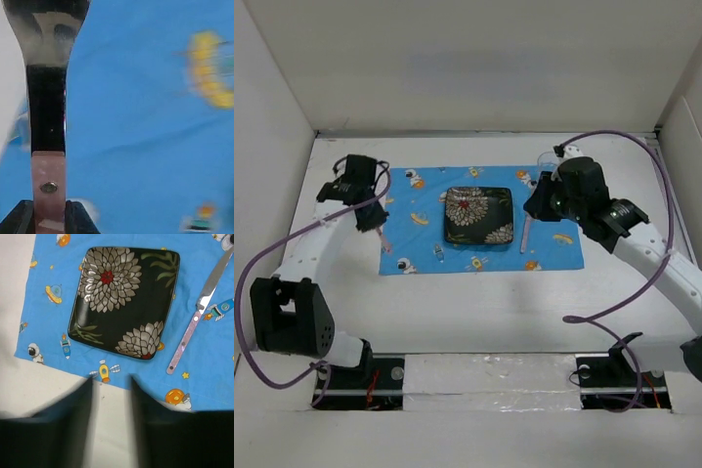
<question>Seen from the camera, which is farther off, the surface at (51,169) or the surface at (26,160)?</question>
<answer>surface at (26,160)</answer>
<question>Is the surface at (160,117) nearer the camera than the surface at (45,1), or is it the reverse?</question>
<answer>surface at (45,1)</answer>
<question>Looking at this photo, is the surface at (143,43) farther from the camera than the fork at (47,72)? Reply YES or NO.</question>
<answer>YES</answer>
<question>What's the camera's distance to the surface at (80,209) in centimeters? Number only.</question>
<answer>12.7</answer>
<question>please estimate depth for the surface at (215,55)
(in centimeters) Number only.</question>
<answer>27.1</answer>
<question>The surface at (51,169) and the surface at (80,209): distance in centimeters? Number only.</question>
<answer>1.7</answer>
